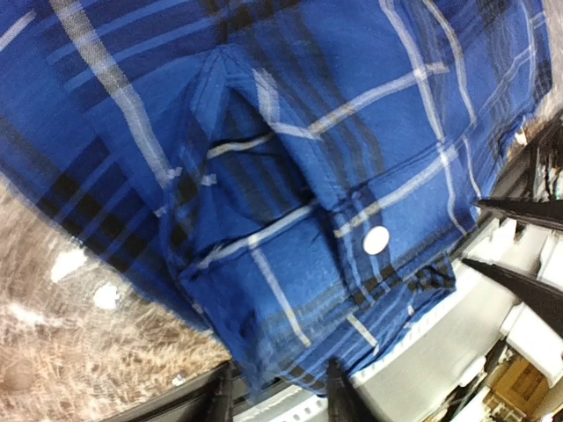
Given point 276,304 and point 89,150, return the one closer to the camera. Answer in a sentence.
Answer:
Of point 276,304 and point 89,150, nearest the camera position is point 89,150.
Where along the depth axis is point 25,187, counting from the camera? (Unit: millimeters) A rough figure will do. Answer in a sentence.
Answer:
From where the picture was taken, point 25,187 is about 71 millimetres away.
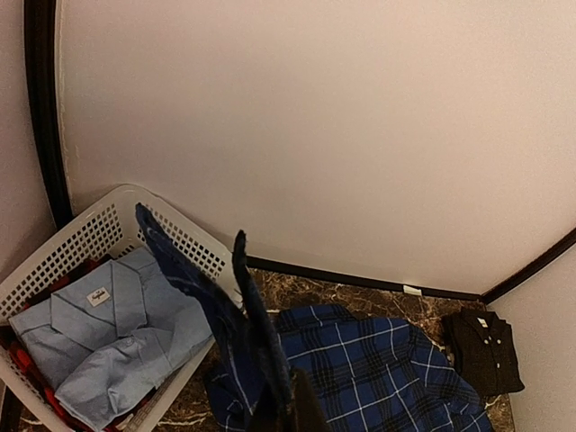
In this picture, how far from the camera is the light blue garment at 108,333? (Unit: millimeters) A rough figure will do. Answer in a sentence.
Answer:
In camera coordinates, the light blue garment at 108,333 has a depth of 362 millimetres.
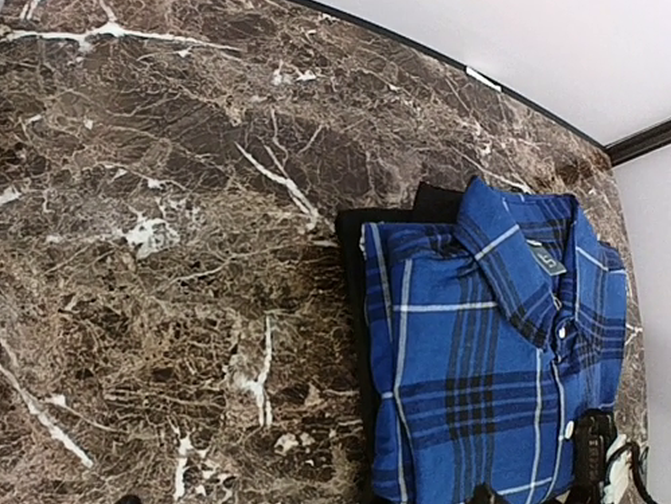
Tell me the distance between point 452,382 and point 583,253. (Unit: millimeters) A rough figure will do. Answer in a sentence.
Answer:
Between point 452,382 and point 583,253, the distance is 179 millimetres.
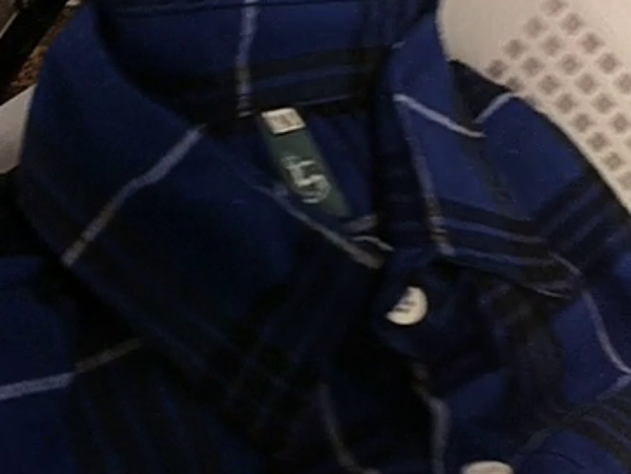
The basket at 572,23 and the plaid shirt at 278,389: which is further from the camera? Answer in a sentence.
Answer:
Checking the basket at 572,23 against the plaid shirt at 278,389, the farther from the camera turns out to be the basket.
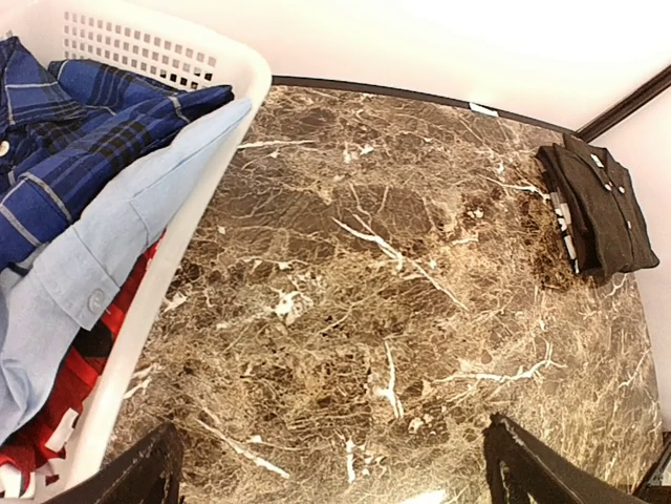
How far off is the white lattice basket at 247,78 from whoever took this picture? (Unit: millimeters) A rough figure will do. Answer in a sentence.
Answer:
The estimated depth of the white lattice basket at 247,78 from the camera is 236 millimetres.
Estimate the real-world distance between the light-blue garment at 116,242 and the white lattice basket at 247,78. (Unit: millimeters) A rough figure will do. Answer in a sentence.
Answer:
As the crow flies, the light-blue garment at 116,242 to the white lattice basket at 247,78 is 152 millimetres.
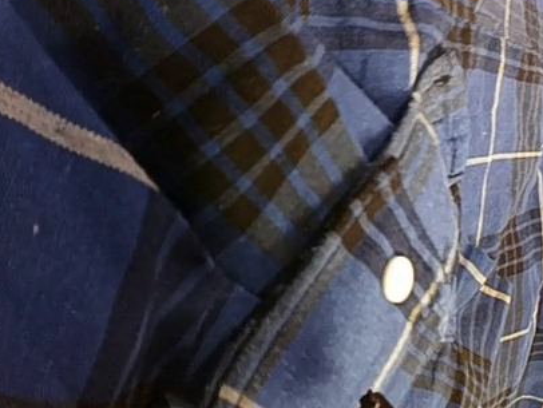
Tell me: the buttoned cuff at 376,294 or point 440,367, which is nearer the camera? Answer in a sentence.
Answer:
Of the two, the buttoned cuff at 376,294 and point 440,367, the one nearest the camera is the buttoned cuff at 376,294.
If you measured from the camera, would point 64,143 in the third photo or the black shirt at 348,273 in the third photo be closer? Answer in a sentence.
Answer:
Measured from the camera, the closer of point 64,143 in the third photo and the black shirt at 348,273 in the third photo is point 64,143 in the third photo.
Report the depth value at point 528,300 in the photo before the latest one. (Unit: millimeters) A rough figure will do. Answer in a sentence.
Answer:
Point 528,300 in the photo before the latest one appears at a camera distance of 399 millimetres.
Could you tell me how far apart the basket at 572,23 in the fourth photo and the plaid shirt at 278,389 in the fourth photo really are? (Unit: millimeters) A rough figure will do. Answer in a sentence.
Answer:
The plaid shirt at 278,389 in the fourth photo lies at a distance from the basket at 572,23 in the fourth photo of about 178 millimetres.
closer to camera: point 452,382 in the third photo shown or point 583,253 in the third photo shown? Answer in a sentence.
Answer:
Point 452,382 in the third photo shown and point 583,253 in the third photo shown differ in depth, and the closer of them is point 452,382 in the third photo shown.
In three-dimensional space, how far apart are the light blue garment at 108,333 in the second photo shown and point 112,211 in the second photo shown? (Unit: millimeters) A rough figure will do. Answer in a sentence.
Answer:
The distance separating the light blue garment at 108,333 in the second photo shown and point 112,211 in the second photo shown is roughly 190 millimetres.
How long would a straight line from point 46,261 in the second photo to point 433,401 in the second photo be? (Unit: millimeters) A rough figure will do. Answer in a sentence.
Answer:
Point 46,261 in the second photo and point 433,401 in the second photo are 745 millimetres apart.
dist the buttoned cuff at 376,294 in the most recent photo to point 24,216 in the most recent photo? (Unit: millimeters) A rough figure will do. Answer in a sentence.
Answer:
Point 24,216 in the most recent photo lies at a distance from the buttoned cuff at 376,294 in the most recent photo of about 87 millimetres.
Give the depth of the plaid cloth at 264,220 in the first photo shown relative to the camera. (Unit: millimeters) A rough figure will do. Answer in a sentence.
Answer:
The distance from the camera to the plaid cloth at 264,220 in the first photo shown is 109 millimetres.
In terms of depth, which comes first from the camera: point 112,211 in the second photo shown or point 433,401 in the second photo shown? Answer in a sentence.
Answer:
Between point 112,211 in the second photo shown and point 433,401 in the second photo shown, the one more in the foreground is point 112,211 in the second photo shown.
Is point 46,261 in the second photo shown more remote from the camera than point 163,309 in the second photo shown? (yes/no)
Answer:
No
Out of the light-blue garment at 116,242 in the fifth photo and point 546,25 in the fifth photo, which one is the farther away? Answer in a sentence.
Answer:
Of the light-blue garment at 116,242 in the fifth photo and point 546,25 in the fifth photo, the camera is farther from point 546,25 in the fifth photo.
